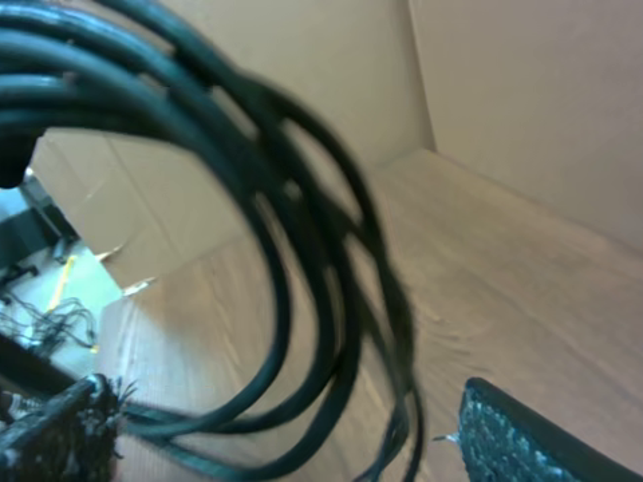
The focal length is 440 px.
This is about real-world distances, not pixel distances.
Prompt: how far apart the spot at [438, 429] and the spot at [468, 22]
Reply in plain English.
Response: Best guess: 58.4 centimetres.

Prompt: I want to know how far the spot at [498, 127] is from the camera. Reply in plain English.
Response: I'd say 72.5 centimetres.

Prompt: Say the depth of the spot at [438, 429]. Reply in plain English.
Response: It's 47.3 centimetres away.

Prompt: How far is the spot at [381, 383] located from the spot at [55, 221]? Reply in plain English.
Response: The distance is about 383.7 centimetres.

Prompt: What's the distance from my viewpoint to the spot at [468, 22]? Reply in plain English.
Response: It's 67.7 centimetres away.

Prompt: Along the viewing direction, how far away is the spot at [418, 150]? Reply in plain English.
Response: Approximately 100.9 centimetres.

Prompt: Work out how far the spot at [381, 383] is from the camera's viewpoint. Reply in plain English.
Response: Roughly 54.2 centimetres.

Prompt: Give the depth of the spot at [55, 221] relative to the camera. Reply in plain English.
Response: The depth is 356.0 centimetres.

